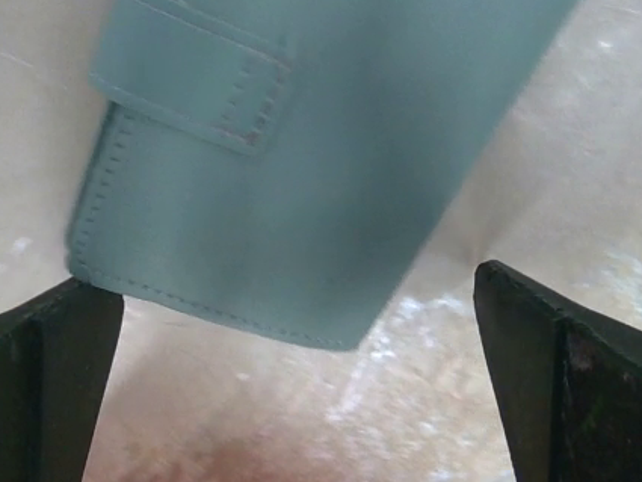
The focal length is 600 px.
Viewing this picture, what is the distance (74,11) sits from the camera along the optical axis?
123 mm

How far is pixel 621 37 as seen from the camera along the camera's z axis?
0.439ft

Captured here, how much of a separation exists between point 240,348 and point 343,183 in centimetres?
6.4

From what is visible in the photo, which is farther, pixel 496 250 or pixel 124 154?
pixel 496 250

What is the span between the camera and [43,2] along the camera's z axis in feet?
0.398

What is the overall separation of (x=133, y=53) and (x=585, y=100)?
0.103m

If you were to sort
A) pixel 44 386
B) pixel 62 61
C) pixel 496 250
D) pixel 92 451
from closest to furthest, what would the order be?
pixel 44 386 → pixel 62 61 → pixel 496 250 → pixel 92 451

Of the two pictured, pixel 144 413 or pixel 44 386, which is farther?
pixel 144 413

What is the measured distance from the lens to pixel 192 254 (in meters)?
0.127

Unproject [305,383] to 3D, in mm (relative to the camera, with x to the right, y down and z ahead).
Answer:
(-4, 41, 172)

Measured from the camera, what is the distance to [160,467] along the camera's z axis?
0.184m

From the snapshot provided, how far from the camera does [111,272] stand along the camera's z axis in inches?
4.99

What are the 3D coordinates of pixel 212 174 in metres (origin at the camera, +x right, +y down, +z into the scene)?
(-0.022, -0.013, 0.119)

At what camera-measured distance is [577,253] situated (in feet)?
0.522

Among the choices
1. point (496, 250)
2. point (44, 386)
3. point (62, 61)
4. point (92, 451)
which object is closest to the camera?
point (44, 386)

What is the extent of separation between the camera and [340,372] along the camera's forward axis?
6.75 inches

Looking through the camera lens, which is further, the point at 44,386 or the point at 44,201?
the point at 44,201

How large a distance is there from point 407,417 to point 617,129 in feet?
0.326

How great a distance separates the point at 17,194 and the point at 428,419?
5.15 inches

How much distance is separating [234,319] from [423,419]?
0.076 m

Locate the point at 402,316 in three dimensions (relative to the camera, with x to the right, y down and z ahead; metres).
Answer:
(0.022, 0.020, 0.164)

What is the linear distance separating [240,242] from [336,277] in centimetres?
2.4

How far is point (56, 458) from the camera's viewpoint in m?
0.110
